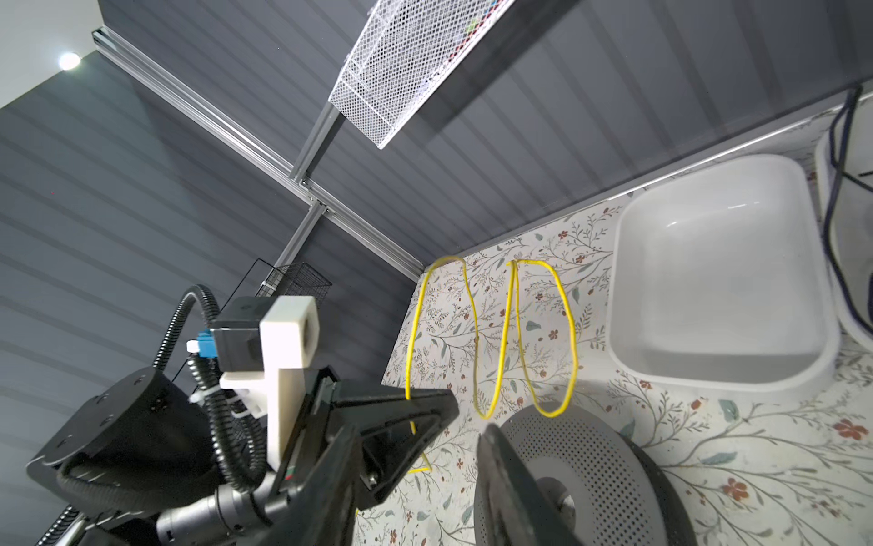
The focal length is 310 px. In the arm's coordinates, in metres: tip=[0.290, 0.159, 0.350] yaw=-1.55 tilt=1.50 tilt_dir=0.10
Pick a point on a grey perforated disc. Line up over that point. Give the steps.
Grey perforated disc: pixel (571, 450)
Going straight down, the gripper lands: below the picture
Offset right in the picture ~ -0.063 m
Offset up in the picture ~ 0.116 m
Picture right, in the arm's axes = (cos(yaw), sin(yaw)) = (cos(-1.55), sin(-1.55)) = (0.021, -1.000)
Picture up, in the arm's axes = (-sin(yaw), cos(yaw)) = (1.000, 0.021)
Move = offset right * picture right + offset up * picture up = -0.063 * (0.021, -1.000) + 0.116 * (1.000, 0.021) = (0.115, 0.065) m
New position = tip + move = (0.290, 0.159) + (0.115, 0.065) = (0.405, 0.224) m
Length of the move = sqrt(0.115**2 + 0.065**2) = 0.132 m
Lined up before the move (within 0.02 m)? 0.132 >= 0.02, so no
